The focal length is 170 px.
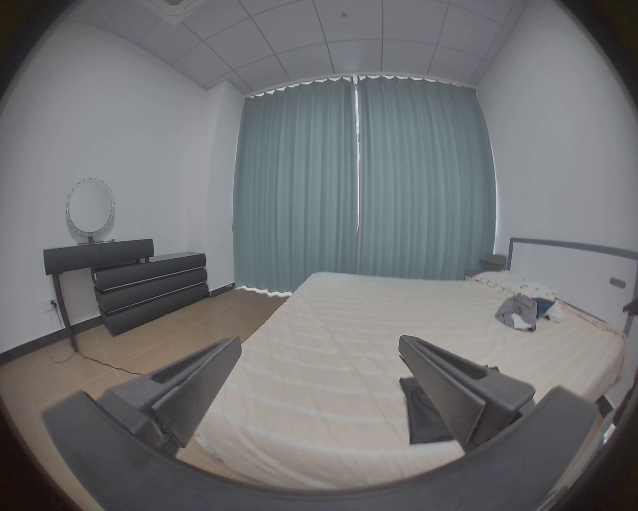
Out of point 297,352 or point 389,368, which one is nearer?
point 389,368

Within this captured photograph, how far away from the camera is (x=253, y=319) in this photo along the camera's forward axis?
1.51 m

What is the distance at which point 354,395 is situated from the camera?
1.109ft

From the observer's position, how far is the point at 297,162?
6.313 feet

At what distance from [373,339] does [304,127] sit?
231.6 centimetres

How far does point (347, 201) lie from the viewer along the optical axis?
6.075ft

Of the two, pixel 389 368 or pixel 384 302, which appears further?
pixel 384 302

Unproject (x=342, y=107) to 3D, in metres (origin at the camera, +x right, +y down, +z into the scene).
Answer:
(0.299, -1.806, 1.693)

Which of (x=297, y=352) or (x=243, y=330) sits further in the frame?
(x=243, y=330)

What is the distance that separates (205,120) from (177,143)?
19.75 inches

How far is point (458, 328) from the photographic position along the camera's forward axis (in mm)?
591

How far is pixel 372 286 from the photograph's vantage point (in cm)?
125.3

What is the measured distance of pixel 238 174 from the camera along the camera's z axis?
212.9 centimetres

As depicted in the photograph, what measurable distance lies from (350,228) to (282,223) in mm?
819

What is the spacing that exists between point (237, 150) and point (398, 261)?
8.515 feet

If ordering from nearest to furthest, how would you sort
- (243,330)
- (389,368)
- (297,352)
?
(389,368)
(297,352)
(243,330)

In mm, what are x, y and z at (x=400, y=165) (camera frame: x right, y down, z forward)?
(905, -985, 1650)

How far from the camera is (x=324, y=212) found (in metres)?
1.93

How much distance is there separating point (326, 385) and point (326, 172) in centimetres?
196.3

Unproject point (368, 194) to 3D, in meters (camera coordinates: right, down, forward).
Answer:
(0.542, -0.665, 1.783)

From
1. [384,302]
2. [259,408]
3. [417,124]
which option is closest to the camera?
[259,408]

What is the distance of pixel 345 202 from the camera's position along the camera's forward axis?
185.9cm

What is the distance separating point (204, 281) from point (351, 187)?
2043 mm
